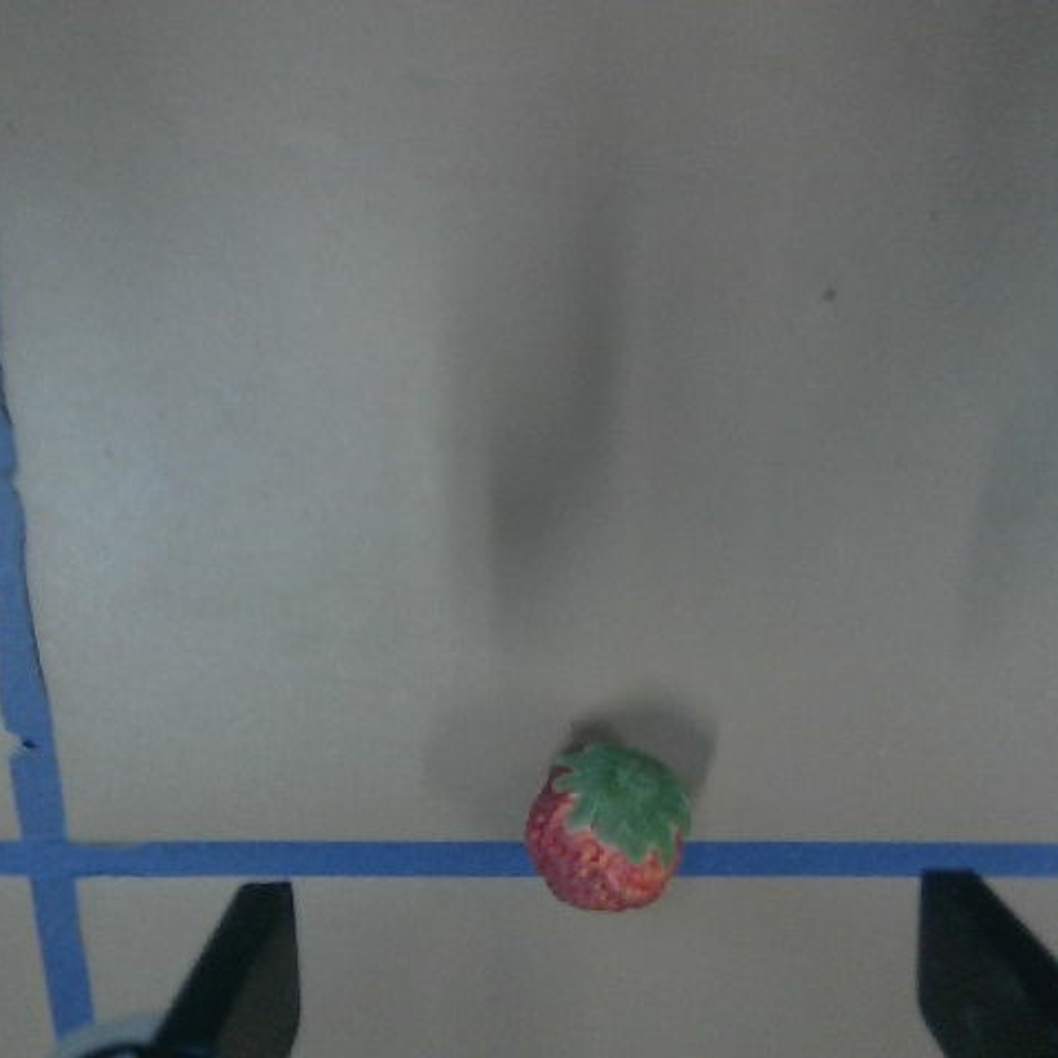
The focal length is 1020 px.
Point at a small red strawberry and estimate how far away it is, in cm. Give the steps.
Position in the image: (611, 816)
Edge pixels: (587, 909), (626, 750)
Span in pixels = √((626 - 587)² + (909 - 750)²) = 164 px
True span ≈ 3.2 cm
Depth = focal length · true span / span in pixels = 1020 · 3.2 / 164 = 19.9 cm
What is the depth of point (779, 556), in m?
0.20
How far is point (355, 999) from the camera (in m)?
0.23
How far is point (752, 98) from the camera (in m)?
0.17
